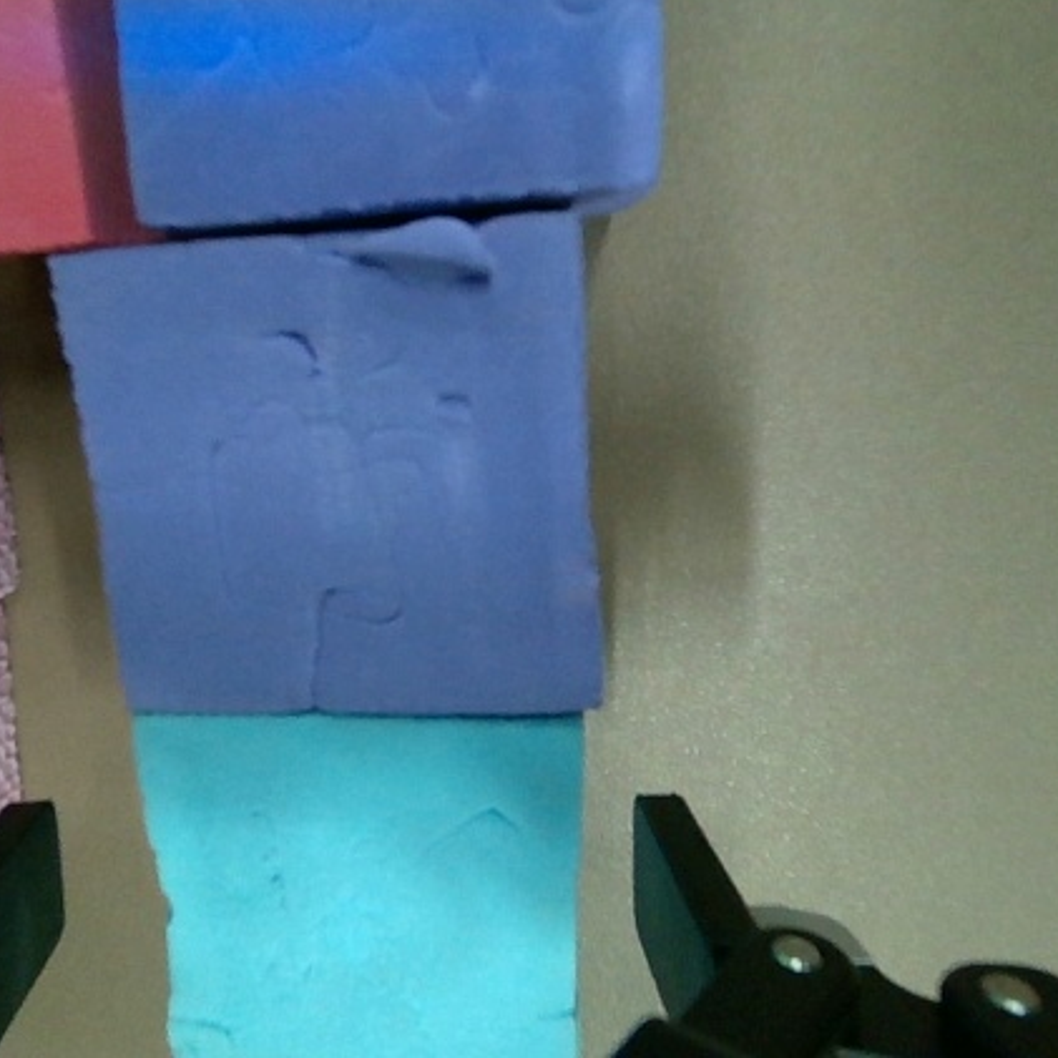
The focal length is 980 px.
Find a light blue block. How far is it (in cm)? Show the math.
Position in the image: (370, 885)
Opposite edges: (162, 885), (576, 885)
Apparent size = 576 - 162 = 414 px
True size ~ 5.5 cm
Distance from the camera = focal length * true size / apparent size = 980 * 5.5 / 414 = 13.0 cm
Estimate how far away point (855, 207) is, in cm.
15.7
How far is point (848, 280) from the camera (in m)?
0.159
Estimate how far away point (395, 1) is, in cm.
10.0
